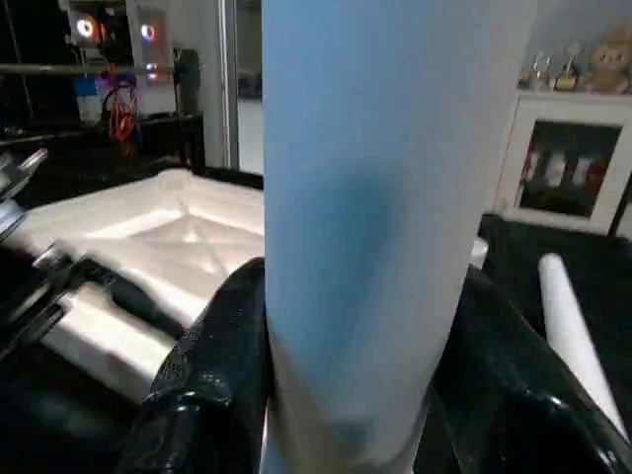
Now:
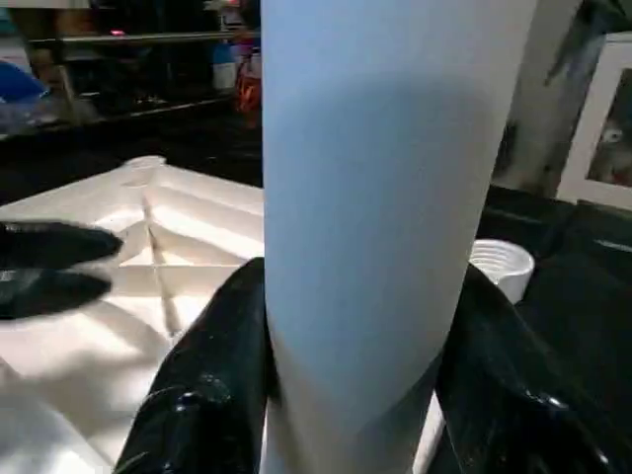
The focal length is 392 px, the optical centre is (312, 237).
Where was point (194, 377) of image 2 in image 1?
on the gripper
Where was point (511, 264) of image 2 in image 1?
hidden
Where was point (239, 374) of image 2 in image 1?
on the gripper
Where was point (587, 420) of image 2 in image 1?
on the gripper
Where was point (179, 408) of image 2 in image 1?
on the gripper
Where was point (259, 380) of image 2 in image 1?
on the gripper
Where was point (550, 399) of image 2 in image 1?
on the gripper
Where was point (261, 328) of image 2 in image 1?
on the gripper
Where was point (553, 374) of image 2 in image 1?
on the gripper
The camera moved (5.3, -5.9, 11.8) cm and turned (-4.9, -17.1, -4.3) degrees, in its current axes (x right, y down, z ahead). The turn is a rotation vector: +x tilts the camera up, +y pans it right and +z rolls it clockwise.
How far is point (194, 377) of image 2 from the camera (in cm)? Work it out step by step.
In image 1: it moves with the camera, so can't triangulate
Estimated depth ≈ 5.5 cm
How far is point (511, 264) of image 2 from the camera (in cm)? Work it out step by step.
In image 1: hidden, so can't triangulate
Estimated depth ≈ 37.7 cm
